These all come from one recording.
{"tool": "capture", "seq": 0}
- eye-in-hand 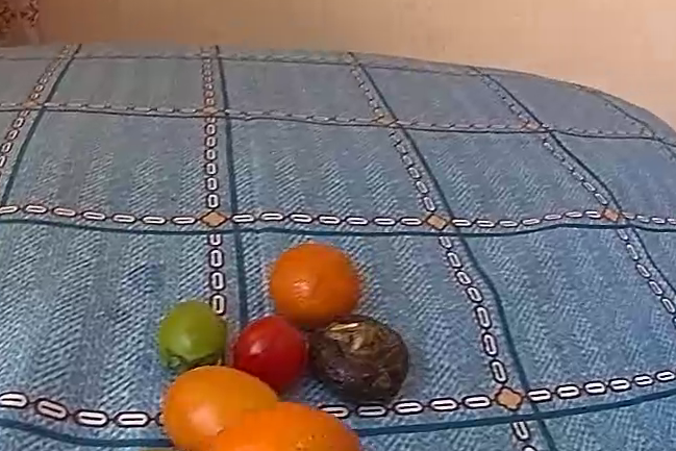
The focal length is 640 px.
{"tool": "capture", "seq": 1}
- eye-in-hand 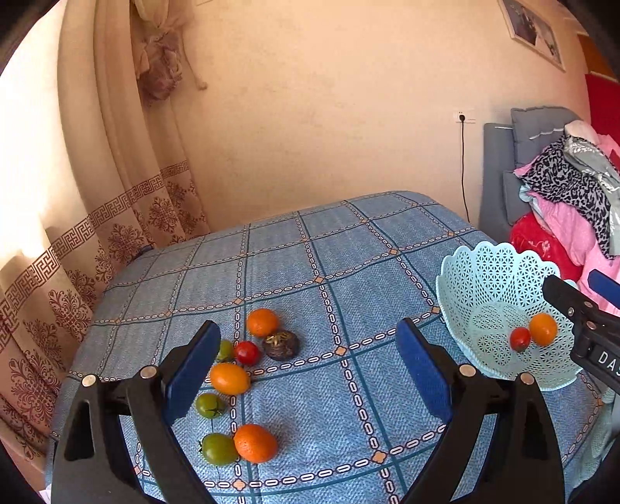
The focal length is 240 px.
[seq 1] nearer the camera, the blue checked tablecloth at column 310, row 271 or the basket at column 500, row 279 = basket
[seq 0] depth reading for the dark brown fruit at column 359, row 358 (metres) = 0.25
